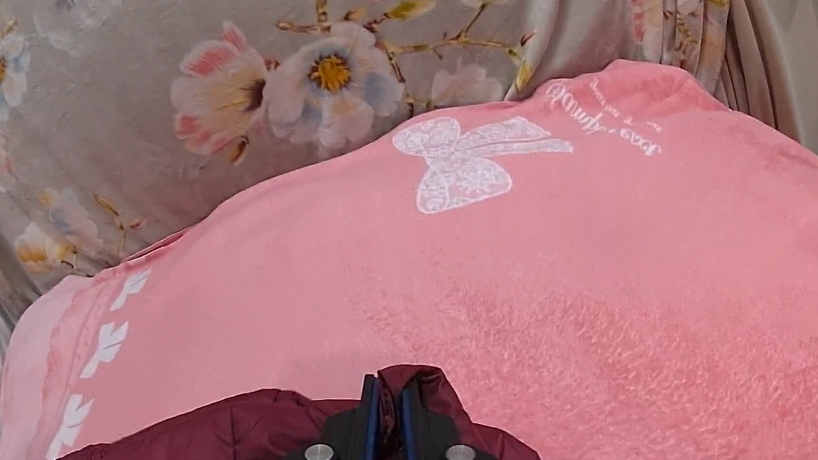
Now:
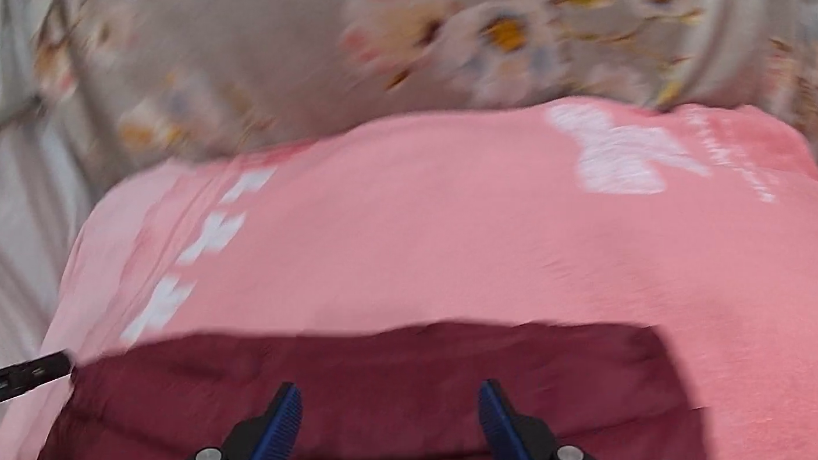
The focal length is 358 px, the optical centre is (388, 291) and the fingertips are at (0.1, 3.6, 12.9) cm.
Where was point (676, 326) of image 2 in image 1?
[522, 352]
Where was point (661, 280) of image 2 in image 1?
[505, 296]
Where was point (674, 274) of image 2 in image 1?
[522, 284]
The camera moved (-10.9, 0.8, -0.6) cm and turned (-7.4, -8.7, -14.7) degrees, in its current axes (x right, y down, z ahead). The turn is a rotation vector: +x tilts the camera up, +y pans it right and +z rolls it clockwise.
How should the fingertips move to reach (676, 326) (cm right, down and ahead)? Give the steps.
Match in image 1: (522, 352)
Lens distortion: too large to triangulate
Depth ≈ 20.1 cm
Right of the camera ≈ 21.3 cm
Down from the camera ≈ 2.6 cm
From the fingertips = (right, down, depth) - fingertips = (21.3, 2.6, 20.1) - (0.1, 3.6, 12.9) = (21.2, -1.0, 7.2) cm
Between the fingers? no
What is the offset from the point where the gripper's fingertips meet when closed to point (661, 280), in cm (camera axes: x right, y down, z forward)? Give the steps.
Match in image 1: (505, 296)
Lens distortion: too large to triangulate
Depth ≈ 23.4 cm
Right of the camera ≈ 22.7 cm
Down from the camera ≈ -0.9 cm
From the fingertips = (right, down, depth) - fingertips = (22.7, -0.9, 23.4) - (0.1, 3.6, 12.9) = (22.6, -4.5, 10.5) cm
Between the fingers? no
